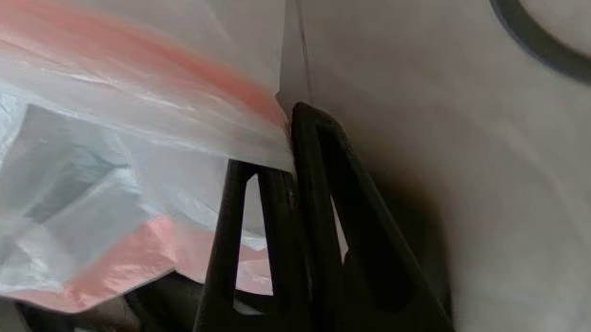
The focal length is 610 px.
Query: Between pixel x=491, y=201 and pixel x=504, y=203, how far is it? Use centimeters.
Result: about 1.2 cm
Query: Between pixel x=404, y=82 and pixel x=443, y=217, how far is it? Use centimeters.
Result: about 19.3 cm
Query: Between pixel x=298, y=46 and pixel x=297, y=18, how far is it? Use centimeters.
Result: about 3.2 cm
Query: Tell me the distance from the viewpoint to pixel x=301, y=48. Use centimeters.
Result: about 53.1 cm
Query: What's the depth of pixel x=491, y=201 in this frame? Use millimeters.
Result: about 625 mm
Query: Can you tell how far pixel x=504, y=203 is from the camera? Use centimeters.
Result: about 62.2 cm
